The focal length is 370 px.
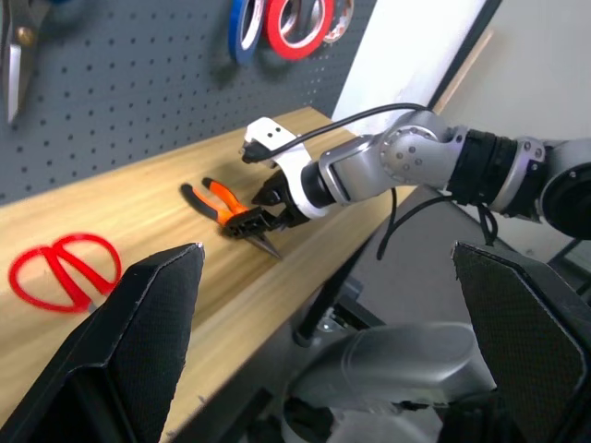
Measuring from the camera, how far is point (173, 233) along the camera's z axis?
41.2 cm

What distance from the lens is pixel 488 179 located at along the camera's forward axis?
30.0 centimetres

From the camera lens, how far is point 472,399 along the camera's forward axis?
1.127ft

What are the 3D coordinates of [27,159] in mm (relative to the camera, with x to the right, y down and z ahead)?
(-267, -66, 359)

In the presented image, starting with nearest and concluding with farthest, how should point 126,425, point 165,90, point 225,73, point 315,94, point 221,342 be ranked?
point 126,425
point 221,342
point 165,90
point 225,73
point 315,94

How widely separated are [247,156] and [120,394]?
0.345m

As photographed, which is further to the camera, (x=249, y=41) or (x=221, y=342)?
(x=249, y=41)

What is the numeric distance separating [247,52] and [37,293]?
352mm

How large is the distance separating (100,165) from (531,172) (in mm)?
448

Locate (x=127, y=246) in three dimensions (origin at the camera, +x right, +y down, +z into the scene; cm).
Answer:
(-17.5, 2.3, 37.9)

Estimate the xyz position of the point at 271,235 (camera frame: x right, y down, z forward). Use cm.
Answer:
(-3.1, 1.4, 45.5)

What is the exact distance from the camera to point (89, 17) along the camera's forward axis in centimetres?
32.1

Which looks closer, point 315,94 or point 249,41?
point 249,41

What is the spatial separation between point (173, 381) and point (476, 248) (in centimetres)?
8.1

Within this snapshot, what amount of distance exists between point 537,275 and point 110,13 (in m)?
0.399

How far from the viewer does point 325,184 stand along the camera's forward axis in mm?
373

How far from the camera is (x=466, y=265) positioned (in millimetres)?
100

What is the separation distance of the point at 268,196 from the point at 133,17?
0.725 ft

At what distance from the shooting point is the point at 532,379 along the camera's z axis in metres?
0.070

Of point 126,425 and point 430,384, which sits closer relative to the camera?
point 126,425

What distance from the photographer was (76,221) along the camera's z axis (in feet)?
1.252

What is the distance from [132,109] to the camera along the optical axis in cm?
42.2

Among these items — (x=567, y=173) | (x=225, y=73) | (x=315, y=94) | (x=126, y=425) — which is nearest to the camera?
(x=126, y=425)
